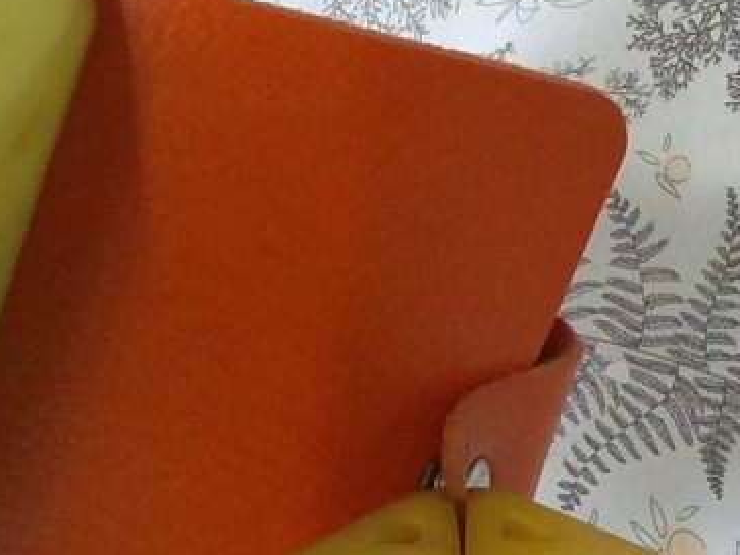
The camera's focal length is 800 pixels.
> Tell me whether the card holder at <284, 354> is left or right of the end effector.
Should be left.
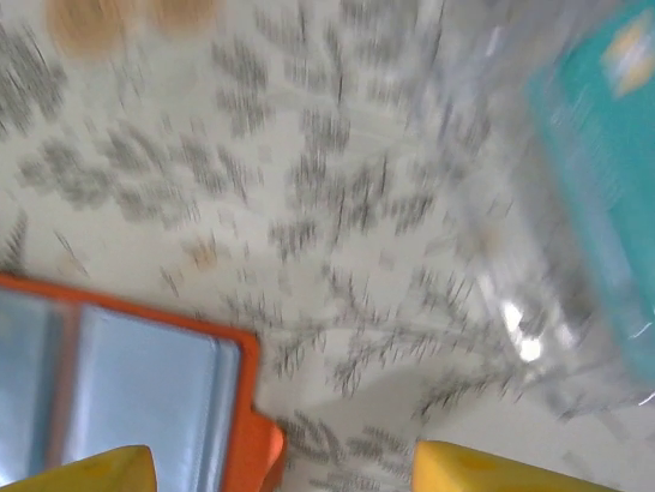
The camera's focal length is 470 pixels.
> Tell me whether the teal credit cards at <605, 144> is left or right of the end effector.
Should be right.
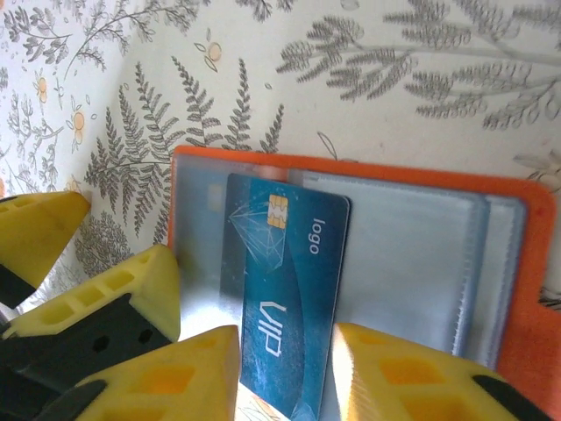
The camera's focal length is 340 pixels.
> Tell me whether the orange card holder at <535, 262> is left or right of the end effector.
Should be right.
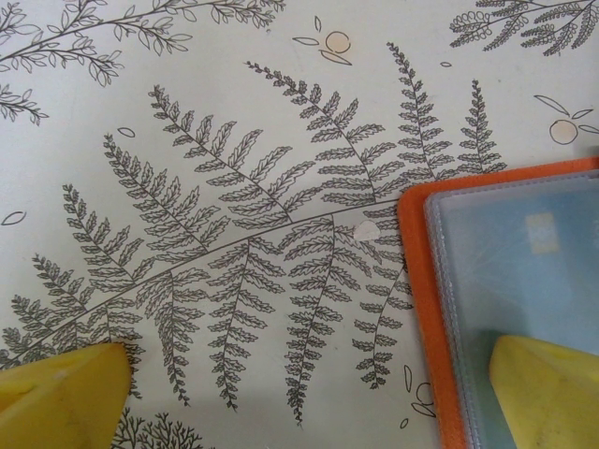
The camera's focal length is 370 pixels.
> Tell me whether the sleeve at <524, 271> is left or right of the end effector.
Should be right.
